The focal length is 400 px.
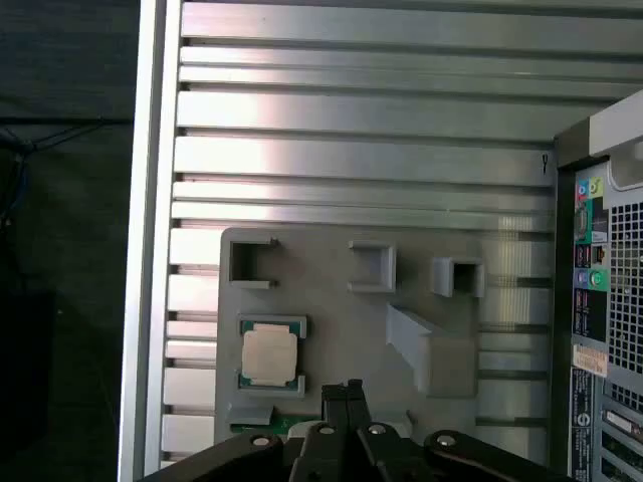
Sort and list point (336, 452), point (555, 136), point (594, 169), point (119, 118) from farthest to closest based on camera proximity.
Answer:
point (119, 118)
point (555, 136)
point (594, 169)
point (336, 452)

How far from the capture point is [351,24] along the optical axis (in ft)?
1.140

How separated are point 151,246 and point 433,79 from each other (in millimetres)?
286

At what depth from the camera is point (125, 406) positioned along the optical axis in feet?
1.113

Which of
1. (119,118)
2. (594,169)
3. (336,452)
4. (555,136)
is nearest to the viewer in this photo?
(336,452)

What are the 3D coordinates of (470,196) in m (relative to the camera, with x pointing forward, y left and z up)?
(0.343, -0.130, 0.042)

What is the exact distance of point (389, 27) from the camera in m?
0.347

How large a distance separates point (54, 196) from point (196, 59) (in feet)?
3.623

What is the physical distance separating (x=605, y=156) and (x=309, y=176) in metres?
0.223

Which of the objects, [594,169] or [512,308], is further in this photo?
[512,308]

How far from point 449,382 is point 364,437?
0.100 meters

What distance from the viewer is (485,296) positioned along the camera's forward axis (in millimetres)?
340

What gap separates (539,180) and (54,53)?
1.448m

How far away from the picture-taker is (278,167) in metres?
0.344

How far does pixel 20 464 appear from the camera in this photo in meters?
1.168

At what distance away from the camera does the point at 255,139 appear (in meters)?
0.345

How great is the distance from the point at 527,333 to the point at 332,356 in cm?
16.9

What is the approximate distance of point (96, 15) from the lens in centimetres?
122.9

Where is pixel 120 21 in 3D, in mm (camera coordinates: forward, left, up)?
(1227, 621, 696)

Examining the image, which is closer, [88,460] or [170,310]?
[170,310]

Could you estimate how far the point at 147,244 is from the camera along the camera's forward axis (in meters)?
0.345

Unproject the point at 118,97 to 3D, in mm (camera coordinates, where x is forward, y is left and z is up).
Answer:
(1217, 621, 454)

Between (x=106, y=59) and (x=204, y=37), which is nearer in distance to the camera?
(x=204, y=37)
